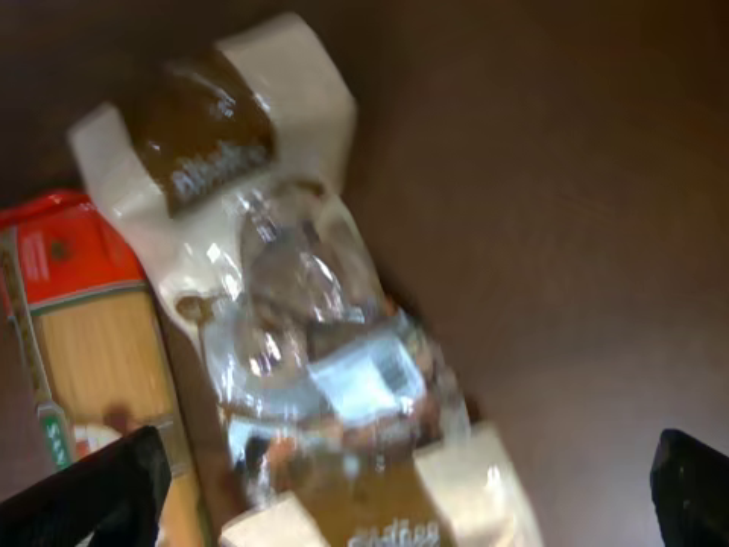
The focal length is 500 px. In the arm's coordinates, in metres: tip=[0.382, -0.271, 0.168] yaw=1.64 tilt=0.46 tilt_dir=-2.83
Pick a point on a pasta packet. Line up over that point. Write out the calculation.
Pasta packet: pixel (82, 350)
Going straight down, the gripper lands at: (451, 342)
Gap right in the image ≈ -0.197 m
Gap up in the image ≈ -0.005 m
Image right, in the arm's axes = (cos(yaw), sin(yaw)) = (cos(1.64), sin(1.64)) = (-0.069, 0.998)
Image up, in the arm's axes = (-sin(yaw), cos(yaw)) = (-0.998, -0.069)
Move = gap right × image right + gap up × image up = -0.197 × (-0.069, 0.998) + (-0.005) × (-0.998, -0.069) = (0.019, -0.196) m
Goal = tip + move = (0.382, -0.271) + (0.019, -0.196) = (0.401, -0.467) m
Distance to move = √(0.019² + (-0.196)²) = 0.197 m
Already lined up (within 0.02 m)? 0.197 ≥ 0.02, so no
